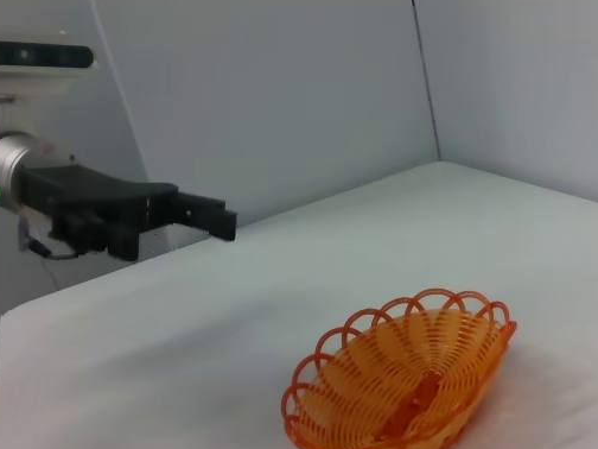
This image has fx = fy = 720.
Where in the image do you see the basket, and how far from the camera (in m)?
(402, 399), 0.478m
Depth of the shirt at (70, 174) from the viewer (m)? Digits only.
No shirt visible
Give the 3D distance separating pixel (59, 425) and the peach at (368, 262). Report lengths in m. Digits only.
No peach visible
